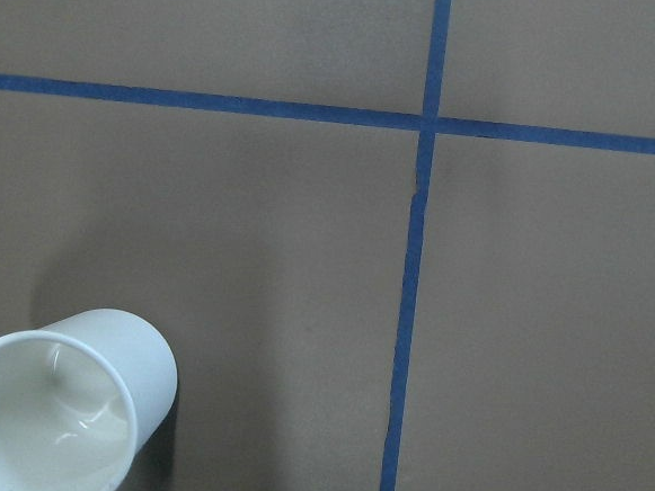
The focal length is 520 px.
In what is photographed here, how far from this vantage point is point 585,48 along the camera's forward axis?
1.058ft

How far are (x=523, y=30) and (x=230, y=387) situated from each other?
0.961 feet

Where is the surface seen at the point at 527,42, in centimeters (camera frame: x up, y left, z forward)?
(12.6, -12.4, 32.3)

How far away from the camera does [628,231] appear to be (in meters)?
0.330

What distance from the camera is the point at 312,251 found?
0.334 meters

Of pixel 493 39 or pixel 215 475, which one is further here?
pixel 215 475

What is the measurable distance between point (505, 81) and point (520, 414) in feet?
0.703

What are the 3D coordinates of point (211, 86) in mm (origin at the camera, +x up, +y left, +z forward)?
(100, 73, 327)

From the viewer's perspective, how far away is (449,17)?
322mm

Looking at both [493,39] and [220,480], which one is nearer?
[493,39]

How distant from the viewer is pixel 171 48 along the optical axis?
32.5 centimetres

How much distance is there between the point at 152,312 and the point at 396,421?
0.174 m

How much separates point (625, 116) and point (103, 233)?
0.338 m

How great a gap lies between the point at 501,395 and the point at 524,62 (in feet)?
0.699

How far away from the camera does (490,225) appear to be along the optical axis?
1.086ft

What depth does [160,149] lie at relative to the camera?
0.330 meters

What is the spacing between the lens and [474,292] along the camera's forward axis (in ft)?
1.096

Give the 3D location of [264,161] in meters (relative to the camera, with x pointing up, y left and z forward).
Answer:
(0.053, 0.040, 0.330)

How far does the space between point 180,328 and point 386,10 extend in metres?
0.239

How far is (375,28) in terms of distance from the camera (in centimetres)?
32.3
